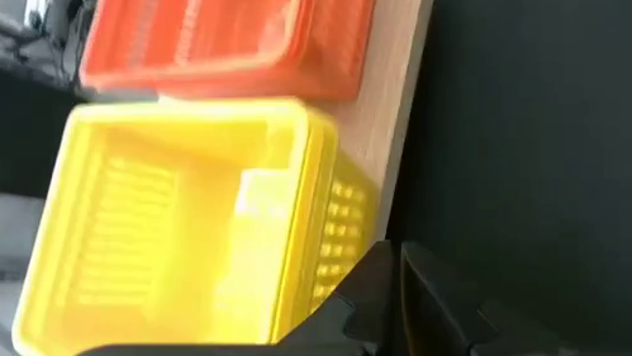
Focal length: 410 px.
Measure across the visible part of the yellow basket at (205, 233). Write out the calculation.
Physical span ≈ 16.8 cm
Edges: (37, 241), (372, 224)
Span in the image = √((372 − 37)² + (241 − 224)²) = 335 px
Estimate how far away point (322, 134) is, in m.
0.150
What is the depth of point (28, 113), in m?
2.215
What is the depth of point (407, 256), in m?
0.093
